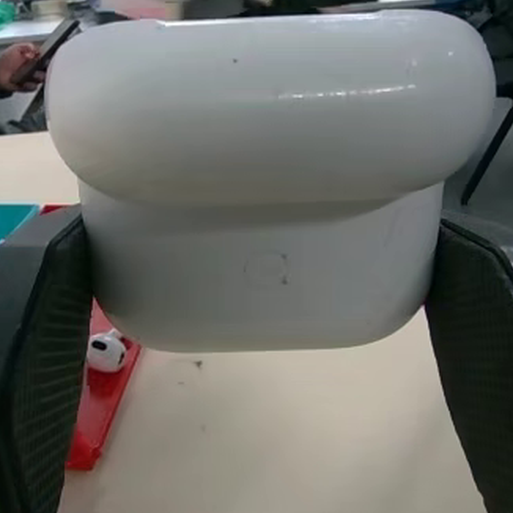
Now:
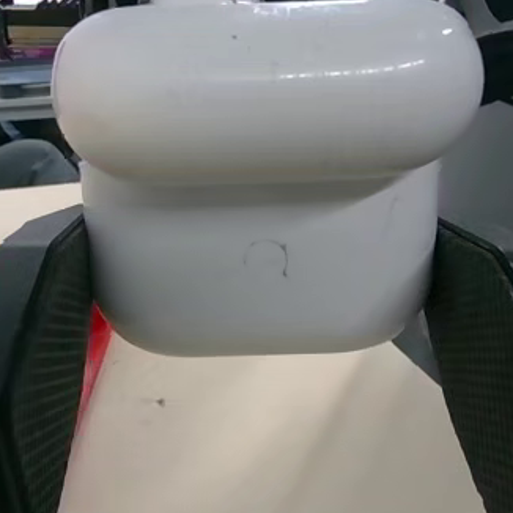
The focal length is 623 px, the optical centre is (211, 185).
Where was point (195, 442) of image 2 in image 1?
[229, 413]
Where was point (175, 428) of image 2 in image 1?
[211, 396]
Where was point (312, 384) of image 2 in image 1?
[360, 358]
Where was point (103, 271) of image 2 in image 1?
on the gripper
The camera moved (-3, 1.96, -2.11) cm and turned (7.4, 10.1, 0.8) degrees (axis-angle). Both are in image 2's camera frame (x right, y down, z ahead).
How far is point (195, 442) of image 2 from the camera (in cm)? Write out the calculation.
Match in image 1: (229, 413)
Lens distortion: small
With the camera's turn undone = (229, 413) rotated by (-7.4, -10.1, -0.8) degrees = (120, 513)
Disparity in x = 120 - 195 = -75 px
Pixels from centre = 120 - 211 = -91 px
Depth = (focal length · move right - pixels from centre · move ahead) / disparity = (623 · (-3) - (-91) · (-2.11)) / (-75) = (-1869 - 192.01) / (-75) = -2061.01 / (-75) = 27.5 cm
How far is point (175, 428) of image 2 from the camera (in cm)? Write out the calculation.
Match in image 1: (211, 396)
Lens distortion: small
With the camera's turn undone = (211, 396) rotated by (-7.4, -10.1, -0.8) degrees = (101, 496)
Disparity in x = 101 - 175 = -74 px
Pixels from centre = 101 - 211 = -110 px
Depth = (focal length · move right - pixels from centre · move ahead) / disparity = (623 · (-3) - (-110) · (-2.11)) / (-74) = (-1869 - 232.1) / (-74) = -2101.1 / (-74) = 28.4 cm
